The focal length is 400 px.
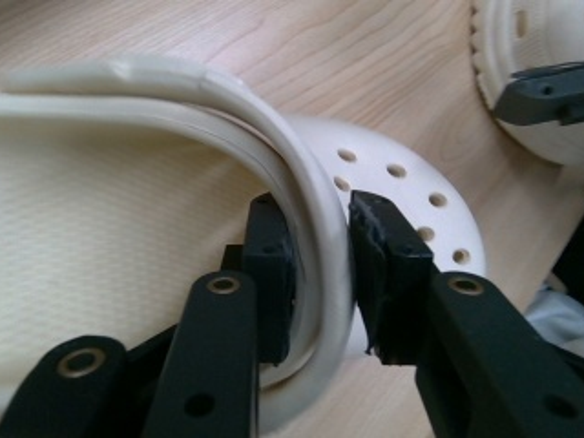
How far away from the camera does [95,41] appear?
17.0 centimetres

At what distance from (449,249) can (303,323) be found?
84 mm

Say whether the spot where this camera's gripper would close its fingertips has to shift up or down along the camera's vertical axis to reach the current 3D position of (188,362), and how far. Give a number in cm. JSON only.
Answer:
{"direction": "down", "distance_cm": 1.8}

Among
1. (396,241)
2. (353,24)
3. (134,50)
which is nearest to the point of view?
(396,241)

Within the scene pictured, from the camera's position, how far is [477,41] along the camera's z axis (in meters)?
0.284

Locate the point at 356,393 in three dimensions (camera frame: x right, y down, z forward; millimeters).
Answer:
(34, 93, 213)

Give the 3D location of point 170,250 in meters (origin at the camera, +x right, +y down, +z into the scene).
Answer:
(-0.046, 0.012, 0.148)

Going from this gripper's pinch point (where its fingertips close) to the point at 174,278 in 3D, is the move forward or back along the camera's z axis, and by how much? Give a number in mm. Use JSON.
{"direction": "forward", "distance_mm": 38}

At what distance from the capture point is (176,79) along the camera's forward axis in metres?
0.087

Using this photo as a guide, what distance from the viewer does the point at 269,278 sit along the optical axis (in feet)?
0.260

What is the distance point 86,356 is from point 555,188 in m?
0.356

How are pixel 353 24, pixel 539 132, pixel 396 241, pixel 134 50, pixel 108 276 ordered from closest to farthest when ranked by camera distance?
pixel 396 241 → pixel 108 276 → pixel 134 50 → pixel 353 24 → pixel 539 132

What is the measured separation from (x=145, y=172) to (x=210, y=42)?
0.096 meters

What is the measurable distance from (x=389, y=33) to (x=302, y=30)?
2.57 inches

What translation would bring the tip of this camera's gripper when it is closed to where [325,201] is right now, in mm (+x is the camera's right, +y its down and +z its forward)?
(1, -6, -21)

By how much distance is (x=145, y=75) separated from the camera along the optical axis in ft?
0.287

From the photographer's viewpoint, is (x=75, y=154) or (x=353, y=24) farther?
(x=353, y=24)

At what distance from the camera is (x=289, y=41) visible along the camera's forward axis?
0.217m

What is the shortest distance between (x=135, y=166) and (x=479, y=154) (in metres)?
0.238

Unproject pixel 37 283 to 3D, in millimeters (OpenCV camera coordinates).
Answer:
(-87, 22, 132)

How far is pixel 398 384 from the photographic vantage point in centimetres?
22.7

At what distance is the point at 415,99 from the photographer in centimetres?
25.7

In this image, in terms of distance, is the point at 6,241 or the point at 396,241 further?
the point at 6,241

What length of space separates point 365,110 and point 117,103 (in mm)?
173

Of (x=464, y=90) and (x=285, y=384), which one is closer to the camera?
(x=285, y=384)

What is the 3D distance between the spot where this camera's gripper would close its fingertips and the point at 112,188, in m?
0.071

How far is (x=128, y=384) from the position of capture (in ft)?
0.197
